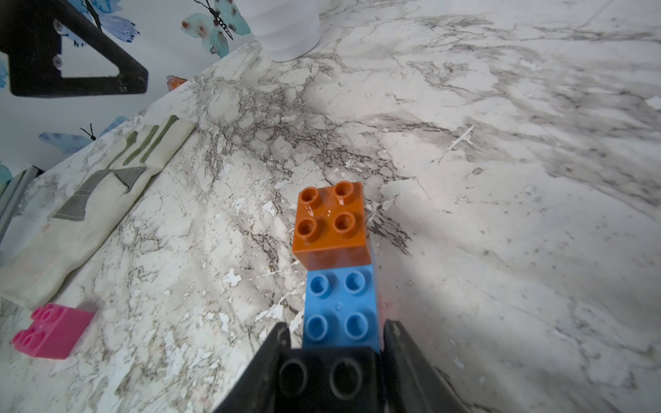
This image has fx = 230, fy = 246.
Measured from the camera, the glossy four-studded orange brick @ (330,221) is 0.091 m away.
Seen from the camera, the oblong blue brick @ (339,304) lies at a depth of 0.087 m.
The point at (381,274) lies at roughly 0.140 m from the camera.
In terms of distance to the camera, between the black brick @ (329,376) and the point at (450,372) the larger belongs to the point at (450,372).
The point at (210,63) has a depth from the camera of 0.535 m.
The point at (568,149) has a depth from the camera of 0.149 m.
